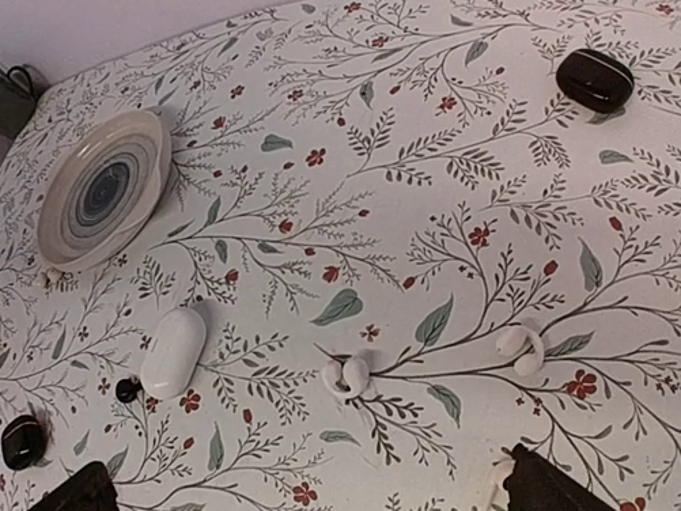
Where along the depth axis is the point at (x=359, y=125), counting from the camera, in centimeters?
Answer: 34.6 cm from the camera.
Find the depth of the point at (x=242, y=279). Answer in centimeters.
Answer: Somewhere near 32.2 cm.
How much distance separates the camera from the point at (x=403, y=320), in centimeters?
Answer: It's 26.6 cm away.
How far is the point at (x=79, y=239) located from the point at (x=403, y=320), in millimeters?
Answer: Roughly 330 mm in a straight line.
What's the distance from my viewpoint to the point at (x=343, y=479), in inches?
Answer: The camera is 9.3 in from the point at (x=343, y=479).
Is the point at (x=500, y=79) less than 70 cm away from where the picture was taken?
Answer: Yes.
